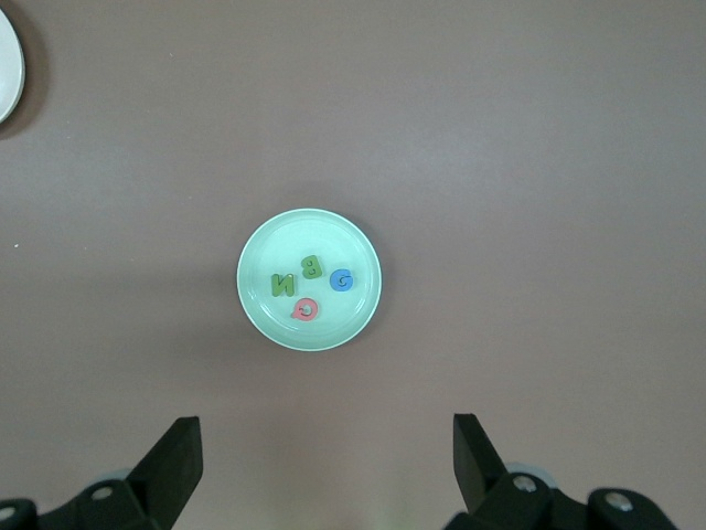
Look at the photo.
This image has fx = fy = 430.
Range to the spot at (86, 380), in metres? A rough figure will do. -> 0.64 m.
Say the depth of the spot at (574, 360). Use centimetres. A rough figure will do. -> 62 cm.
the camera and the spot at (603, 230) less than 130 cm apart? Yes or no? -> Yes.
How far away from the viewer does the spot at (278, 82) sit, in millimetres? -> 574 mm.
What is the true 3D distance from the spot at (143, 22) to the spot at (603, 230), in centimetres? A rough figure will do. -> 69 cm.
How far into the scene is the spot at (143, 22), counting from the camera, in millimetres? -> 568 mm.
